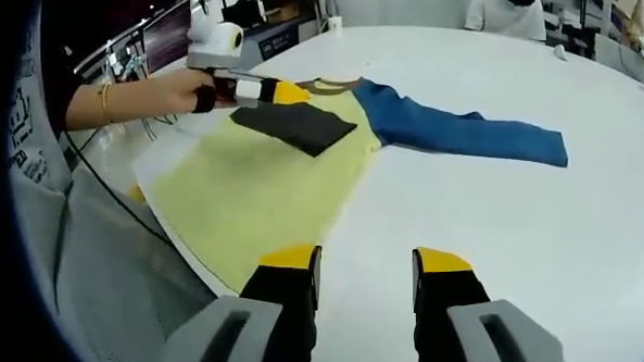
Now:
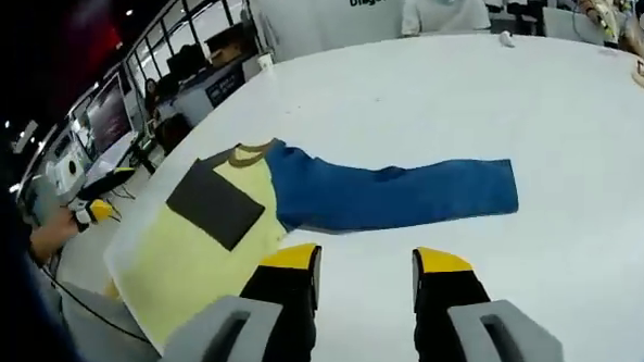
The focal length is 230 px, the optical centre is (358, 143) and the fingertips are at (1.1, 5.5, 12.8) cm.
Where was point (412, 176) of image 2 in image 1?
[488, 125]
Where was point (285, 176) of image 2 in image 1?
[376, 105]
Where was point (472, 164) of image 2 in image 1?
[534, 128]
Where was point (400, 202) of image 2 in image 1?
[480, 139]
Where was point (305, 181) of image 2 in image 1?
[397, 111]
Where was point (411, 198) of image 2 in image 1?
[488, 139]
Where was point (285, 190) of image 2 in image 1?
[377, 115]
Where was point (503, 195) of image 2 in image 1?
[556, 154]
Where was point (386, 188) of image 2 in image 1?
[467, 128]
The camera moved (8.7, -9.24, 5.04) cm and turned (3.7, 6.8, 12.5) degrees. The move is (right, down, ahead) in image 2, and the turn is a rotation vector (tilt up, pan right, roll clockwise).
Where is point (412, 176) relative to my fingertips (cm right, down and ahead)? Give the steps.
Match in image 1: (488, 125)
Lens distortion: too large to triangulate
Depth ≈ 29.0 cm
Right of the camera ≈ 6.9 cm
Down from the camera ≈ 4.3 cm
Offset = (right, down, depth) − fingertips = (6.9, 4.3, 29.0) − (1.1, 5.5, 12.8) = (5.8, -1.2, 16.2) cm
Would closing now pinch that exact spot? no
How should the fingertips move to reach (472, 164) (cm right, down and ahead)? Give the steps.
Match in image 1: (534, 128)
Lens distortion: too large to triangulate
Depth ≈ 28.4 cm
Right of the camera ≈ 15.5 cm
Down from the camera ≈ 2.9 cm
Offset = (right, down, depth) − fingertips = (15.5, 2.9, 28.4) − (1.1, 5.5, 12.8) = (14.4, -2.6, 15.6) cm
Would closing now pinch that exact spot? no
